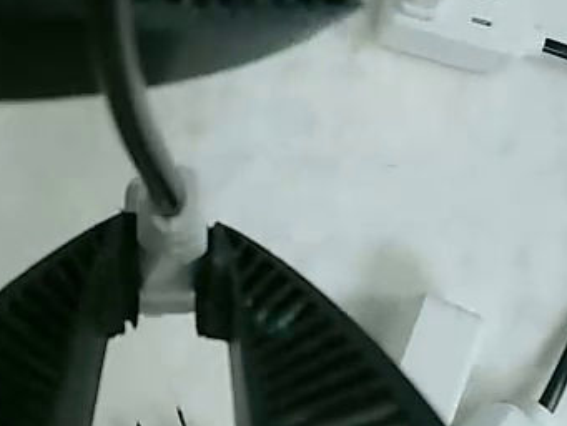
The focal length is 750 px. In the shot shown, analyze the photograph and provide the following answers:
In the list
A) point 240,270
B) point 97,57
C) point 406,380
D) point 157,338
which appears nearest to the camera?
point 97,57

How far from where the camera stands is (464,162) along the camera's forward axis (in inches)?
10.85

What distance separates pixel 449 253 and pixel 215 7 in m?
0.196

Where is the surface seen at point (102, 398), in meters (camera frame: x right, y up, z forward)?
(-0.056, -0.058, 0.234)

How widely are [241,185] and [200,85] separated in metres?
0.040

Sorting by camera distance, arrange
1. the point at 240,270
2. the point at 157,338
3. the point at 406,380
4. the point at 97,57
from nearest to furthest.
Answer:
the point at 97,57 < the point at 406,380 < the point at 240,270 < the point at 157,338

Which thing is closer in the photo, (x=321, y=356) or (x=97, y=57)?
(x=97, y=57)

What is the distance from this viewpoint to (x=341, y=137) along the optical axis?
27.0 centimetres

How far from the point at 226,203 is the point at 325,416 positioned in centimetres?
16.7

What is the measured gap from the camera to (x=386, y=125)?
0.899 feet

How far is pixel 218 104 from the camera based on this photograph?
26.5 centimetres

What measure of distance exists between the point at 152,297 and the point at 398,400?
0.056 m

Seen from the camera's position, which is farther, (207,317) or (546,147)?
(546,147)

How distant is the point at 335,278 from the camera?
0.257 metres

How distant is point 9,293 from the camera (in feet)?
0.366

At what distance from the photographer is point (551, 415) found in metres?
0.253

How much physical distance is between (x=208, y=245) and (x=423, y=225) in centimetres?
14.4

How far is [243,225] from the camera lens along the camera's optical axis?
25.6cm

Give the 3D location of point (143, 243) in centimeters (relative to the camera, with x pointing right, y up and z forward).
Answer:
(-2.5, -0.6, 13.5)

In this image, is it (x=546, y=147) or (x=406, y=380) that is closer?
(x=406, y=380)

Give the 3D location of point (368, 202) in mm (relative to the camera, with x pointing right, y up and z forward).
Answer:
(29, 4, 266)

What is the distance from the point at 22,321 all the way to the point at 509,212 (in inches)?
8.04

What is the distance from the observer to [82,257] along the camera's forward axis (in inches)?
4.92
